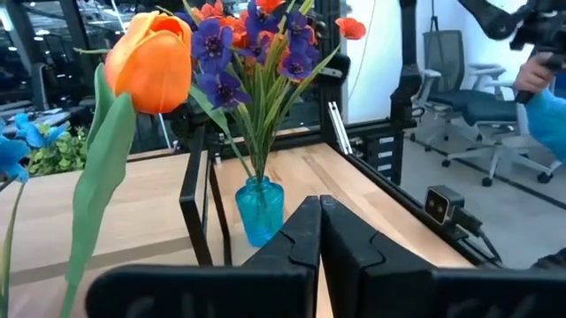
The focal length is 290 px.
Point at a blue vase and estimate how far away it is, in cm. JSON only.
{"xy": [260, 198], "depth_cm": 39.7}
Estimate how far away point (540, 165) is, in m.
2.261
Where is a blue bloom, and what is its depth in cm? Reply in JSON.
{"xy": [218, 87], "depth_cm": 19.9}
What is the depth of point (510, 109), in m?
2.313
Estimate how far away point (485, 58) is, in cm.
298.9
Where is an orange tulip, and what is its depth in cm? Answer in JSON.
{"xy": [148, 69], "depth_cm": 11.6}
